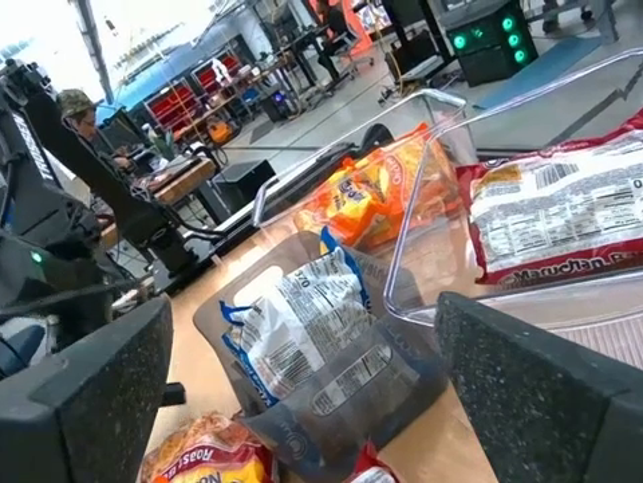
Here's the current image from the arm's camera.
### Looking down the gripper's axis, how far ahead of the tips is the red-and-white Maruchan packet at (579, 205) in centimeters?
17.1

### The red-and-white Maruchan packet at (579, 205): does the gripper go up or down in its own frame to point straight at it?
down

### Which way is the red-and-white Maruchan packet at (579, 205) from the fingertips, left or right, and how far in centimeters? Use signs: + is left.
-19.2

